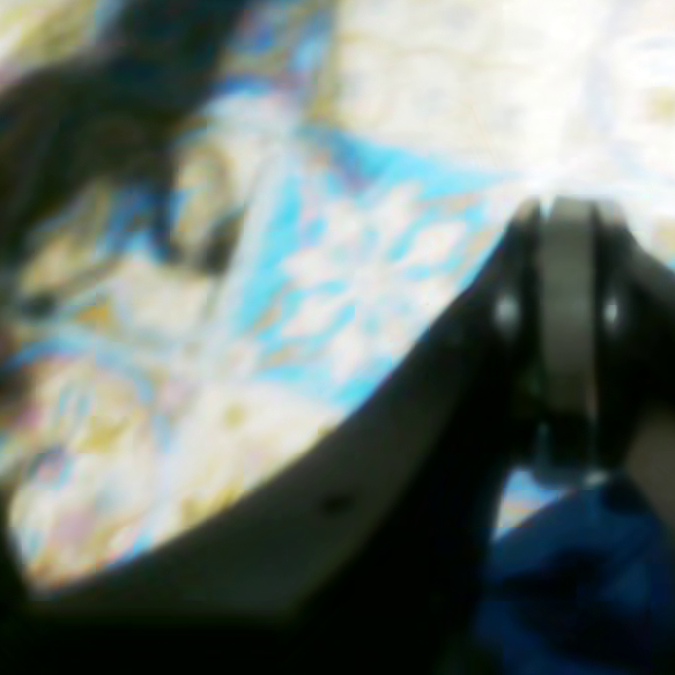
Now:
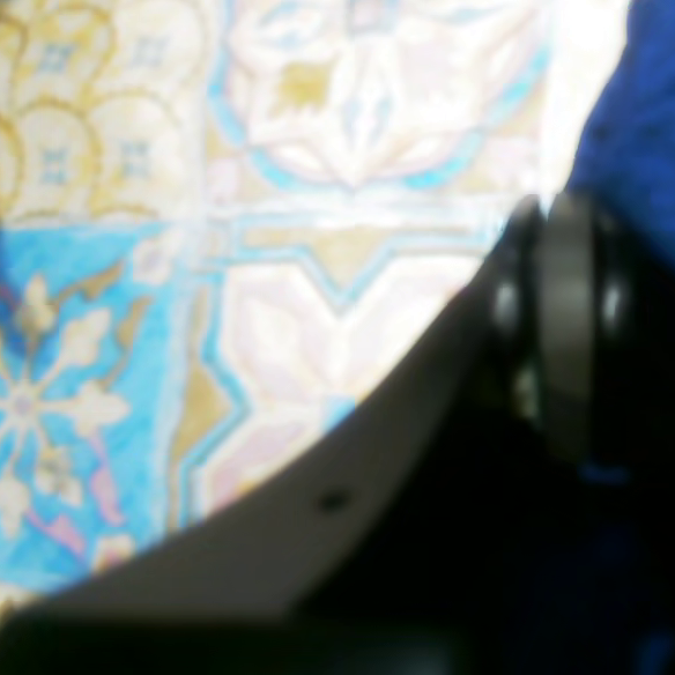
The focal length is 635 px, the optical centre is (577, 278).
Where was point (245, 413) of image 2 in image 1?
hidden
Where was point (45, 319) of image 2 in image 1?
[402, 221]
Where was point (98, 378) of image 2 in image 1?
[443, 276]
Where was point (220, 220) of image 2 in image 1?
[578, 184]
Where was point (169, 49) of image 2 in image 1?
[552, 41]
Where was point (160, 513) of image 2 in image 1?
hidden
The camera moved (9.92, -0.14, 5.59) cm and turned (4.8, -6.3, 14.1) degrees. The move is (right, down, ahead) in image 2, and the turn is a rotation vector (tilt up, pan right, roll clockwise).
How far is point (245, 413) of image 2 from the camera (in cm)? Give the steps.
Match in image 1: hidden, so can't triangulate
Depth by eye: about 13.9 cm
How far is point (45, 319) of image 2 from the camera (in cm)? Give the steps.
Match in image 1: (402, 221)
Lens distortion: small
With the camera's turn undone = (402, 221) rotated by (-4.8, 6.3, -14.1) degrees = (473, 309)
Parallax in x = 473 - 45 = 428 px
Pixels from centre = 473 - 577 = -104 px
Depth = (focal length * move right - pixels from centre * move ahead) / parallax = (635 * 9.92 - (-104) * 5.59) / 428 = (6299.2 - (-581.36)) / 428 = 6880.56 / 428 = 16.1 cm
